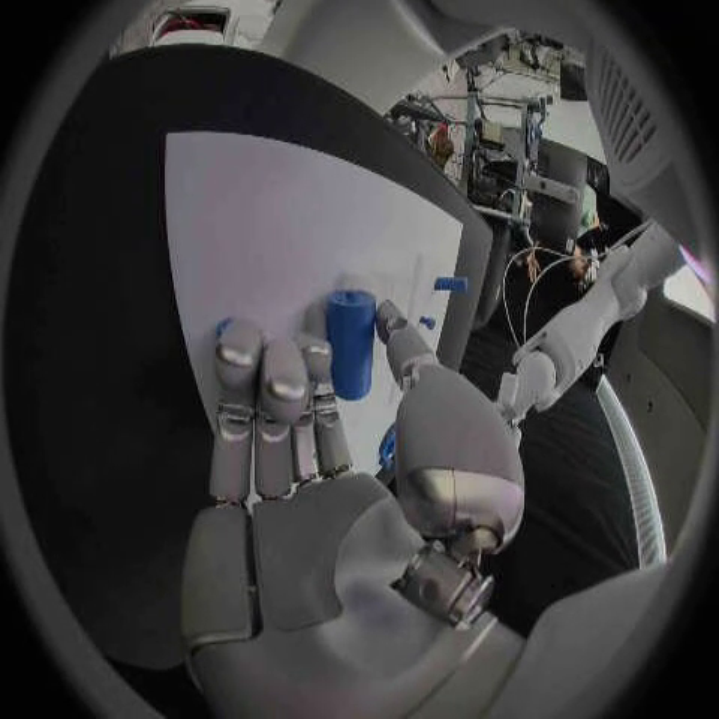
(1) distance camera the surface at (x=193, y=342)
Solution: 3.4 inches
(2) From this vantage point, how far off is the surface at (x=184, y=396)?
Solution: 3.7 inches
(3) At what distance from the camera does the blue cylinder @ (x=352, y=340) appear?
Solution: 5.6 inches
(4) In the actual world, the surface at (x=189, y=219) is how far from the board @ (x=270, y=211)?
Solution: 1.7 inches
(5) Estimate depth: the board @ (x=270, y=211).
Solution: 3.7 inches
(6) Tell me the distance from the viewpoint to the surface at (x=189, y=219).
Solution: 2.6 inches
